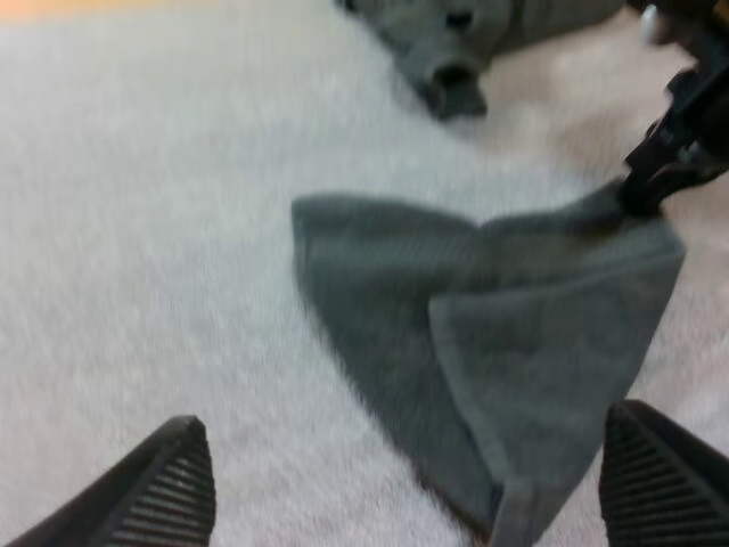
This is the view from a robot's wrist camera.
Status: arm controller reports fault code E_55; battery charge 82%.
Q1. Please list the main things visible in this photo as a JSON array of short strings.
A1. ["grey cloth", "pale surface", "black gripper fingers at the bottom edge", "dark mechanical gripper at the right", "grey object at the top"]

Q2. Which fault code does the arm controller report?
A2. The arm controller reports fault code E_55.

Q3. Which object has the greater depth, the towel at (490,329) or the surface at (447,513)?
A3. The towel at (490,329)

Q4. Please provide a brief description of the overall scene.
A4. A grey cloth lies partly folded on a pale surface, with a dark mechanical gripper at its upper right corner. Two black, ridged gripper fingers appear at the bottom edge of the view, and another grey object rests at the top. The image is somewhat blurry.

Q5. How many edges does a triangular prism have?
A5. Nine edges

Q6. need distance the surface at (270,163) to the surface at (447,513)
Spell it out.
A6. Twenty-nine centimetres

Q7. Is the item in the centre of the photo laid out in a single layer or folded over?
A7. Folded over

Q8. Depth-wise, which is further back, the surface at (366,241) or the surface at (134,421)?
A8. The surface at (366,241)

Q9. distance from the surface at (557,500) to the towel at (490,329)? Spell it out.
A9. Eleven centimetres

